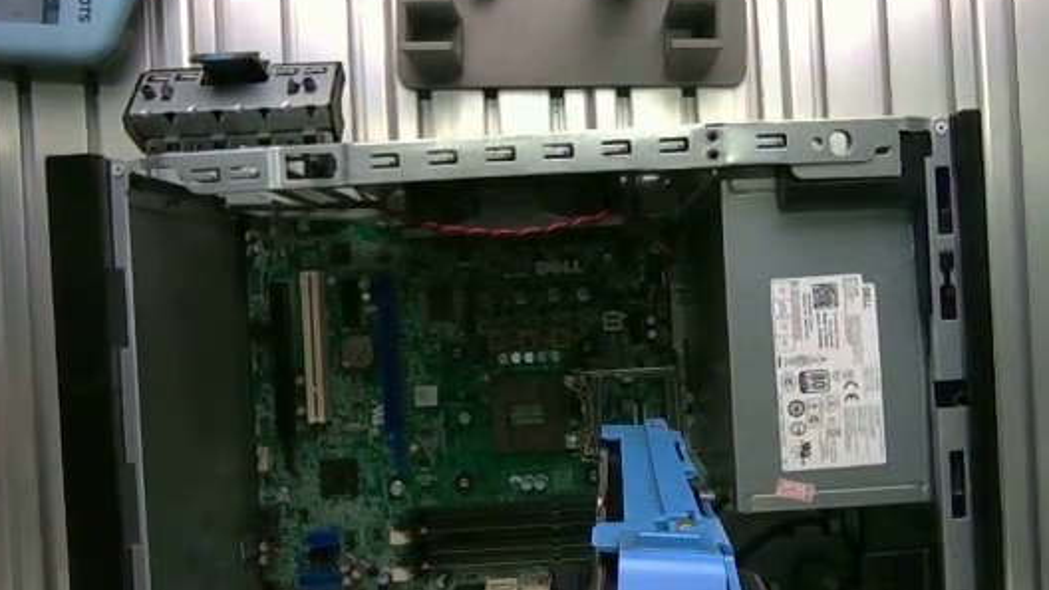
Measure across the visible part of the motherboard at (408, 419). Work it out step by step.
Physical size ≈ 24.3 cm
Edges: (257, 425), (682, 409)
Size in the image = √((682 − 257)² + (425 − 409)²) = 425 px
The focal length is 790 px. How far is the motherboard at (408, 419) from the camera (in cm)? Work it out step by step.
Depth = focal length × physical size ÷ size in the image = 790 × 24.3 ÷ 425 = 45.2 cm
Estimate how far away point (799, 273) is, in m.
0.316
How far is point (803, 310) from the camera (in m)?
0.316
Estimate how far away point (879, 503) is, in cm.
31.7
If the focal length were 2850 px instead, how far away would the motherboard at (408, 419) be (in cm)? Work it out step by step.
Depth = focal length × physical size ÷ size in the image = 2850 × 24.3 ÷ 425 = 163.0 cm
